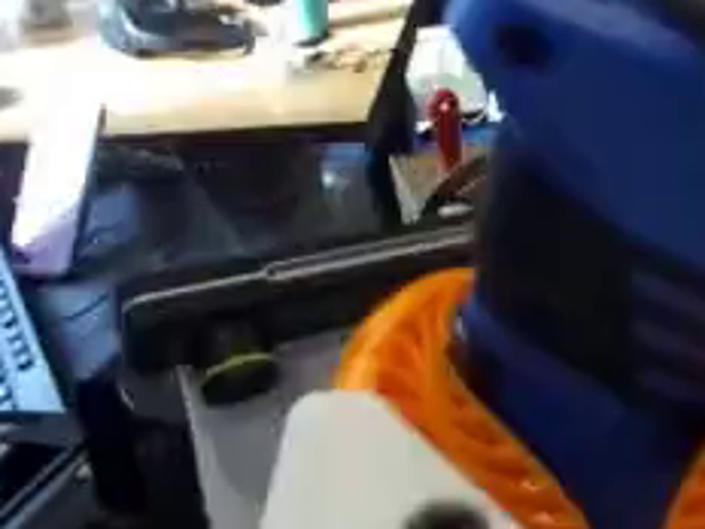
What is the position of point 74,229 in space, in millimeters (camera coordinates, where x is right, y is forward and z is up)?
(-214, 952, 28)

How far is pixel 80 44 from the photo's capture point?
1.846m

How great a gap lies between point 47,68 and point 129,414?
1.521 metres

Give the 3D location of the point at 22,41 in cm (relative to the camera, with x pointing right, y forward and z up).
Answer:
(-50.3, 189.5, 35.3)

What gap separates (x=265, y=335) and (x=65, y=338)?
573 mm

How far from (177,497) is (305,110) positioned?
117.8 cm

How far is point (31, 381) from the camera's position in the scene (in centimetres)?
79.8

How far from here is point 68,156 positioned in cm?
98.6

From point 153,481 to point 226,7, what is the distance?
62.31 inches

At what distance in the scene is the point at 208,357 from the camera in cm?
30.6

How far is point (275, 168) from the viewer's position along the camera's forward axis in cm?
156.5

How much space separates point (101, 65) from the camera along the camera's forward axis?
174.5 centimetres

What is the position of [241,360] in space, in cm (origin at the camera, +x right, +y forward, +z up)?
(-2.8, 30.6, -2.5)

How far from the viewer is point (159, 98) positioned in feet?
5.241

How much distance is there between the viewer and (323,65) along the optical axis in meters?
1.636

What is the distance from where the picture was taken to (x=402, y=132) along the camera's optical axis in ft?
5.320
